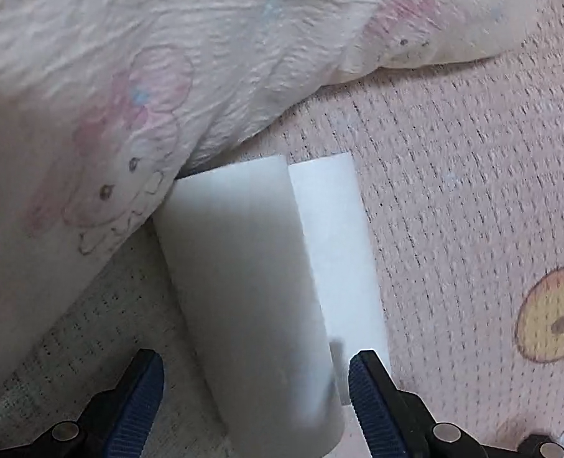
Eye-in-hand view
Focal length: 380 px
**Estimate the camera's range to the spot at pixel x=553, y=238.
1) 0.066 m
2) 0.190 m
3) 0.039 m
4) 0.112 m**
2)

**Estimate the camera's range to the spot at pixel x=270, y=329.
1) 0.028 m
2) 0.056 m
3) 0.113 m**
3)

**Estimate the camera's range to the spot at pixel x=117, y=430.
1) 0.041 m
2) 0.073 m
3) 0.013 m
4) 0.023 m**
2)

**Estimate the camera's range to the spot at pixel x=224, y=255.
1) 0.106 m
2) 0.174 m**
1)

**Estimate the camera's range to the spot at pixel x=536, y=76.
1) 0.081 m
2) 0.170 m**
2)

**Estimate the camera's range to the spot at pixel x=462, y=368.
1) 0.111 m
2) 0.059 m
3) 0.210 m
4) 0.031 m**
3)

